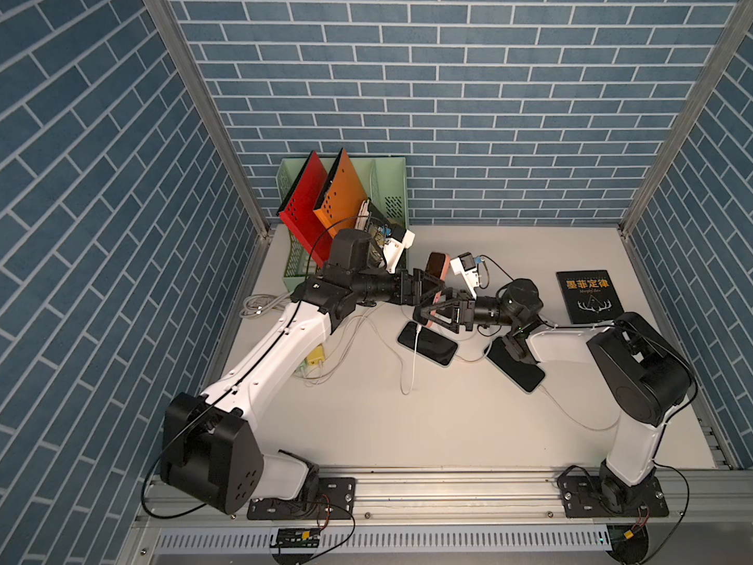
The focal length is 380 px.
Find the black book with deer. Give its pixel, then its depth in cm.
(588, 295), 105.5 cm
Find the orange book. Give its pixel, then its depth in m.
(342, 195), 0.903 m
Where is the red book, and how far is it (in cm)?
(310, 192), 87.8 cm
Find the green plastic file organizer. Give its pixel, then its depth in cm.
(385, 183), 107.5 cm
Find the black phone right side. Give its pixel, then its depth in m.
(528, 375), 0.908 m
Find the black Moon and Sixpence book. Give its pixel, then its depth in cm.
(379, 224), 99.9 cm
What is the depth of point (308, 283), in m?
0.589
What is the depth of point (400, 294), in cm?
67.6
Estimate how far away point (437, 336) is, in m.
0.981
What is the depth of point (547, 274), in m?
1.110
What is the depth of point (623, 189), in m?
1.171
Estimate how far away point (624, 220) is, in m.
1.254
